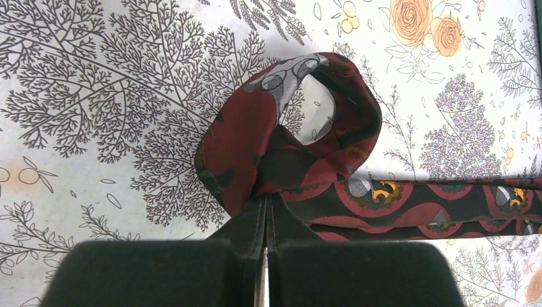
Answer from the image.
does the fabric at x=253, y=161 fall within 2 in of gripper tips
yes
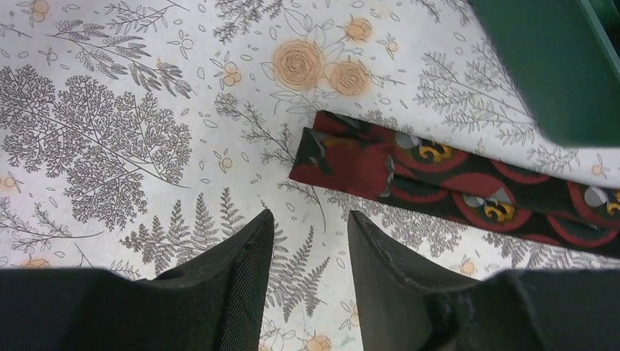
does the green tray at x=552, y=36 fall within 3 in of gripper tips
no
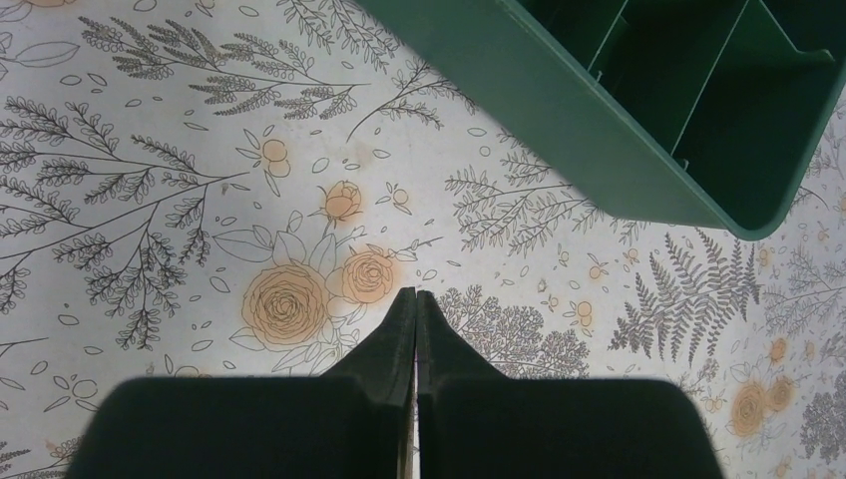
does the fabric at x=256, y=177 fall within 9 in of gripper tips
yes
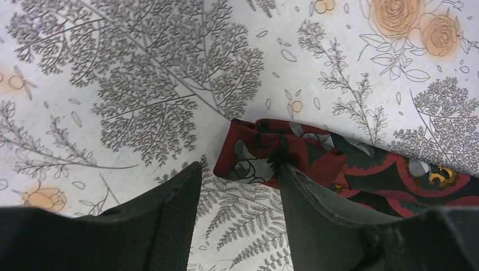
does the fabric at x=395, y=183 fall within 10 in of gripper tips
yes
